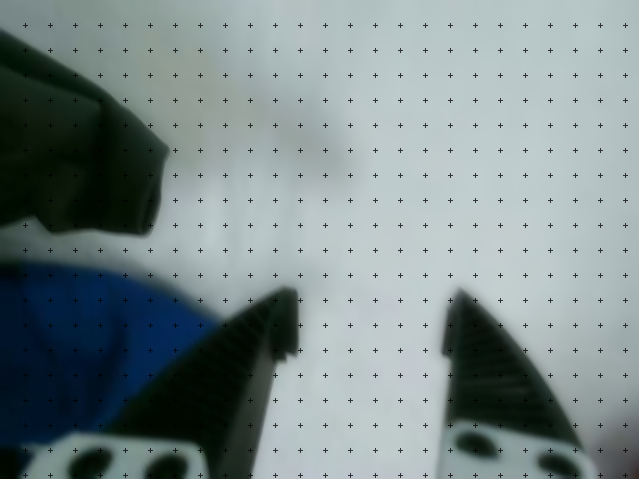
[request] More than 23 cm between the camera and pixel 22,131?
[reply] no
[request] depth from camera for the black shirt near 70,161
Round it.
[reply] 14 cm
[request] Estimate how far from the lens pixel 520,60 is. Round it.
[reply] 15 cm
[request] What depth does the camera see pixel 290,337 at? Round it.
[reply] 13 cm
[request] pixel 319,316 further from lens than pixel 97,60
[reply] yes
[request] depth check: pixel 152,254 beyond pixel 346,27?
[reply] yes
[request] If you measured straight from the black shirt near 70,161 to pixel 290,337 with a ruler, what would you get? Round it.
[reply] 8 cm
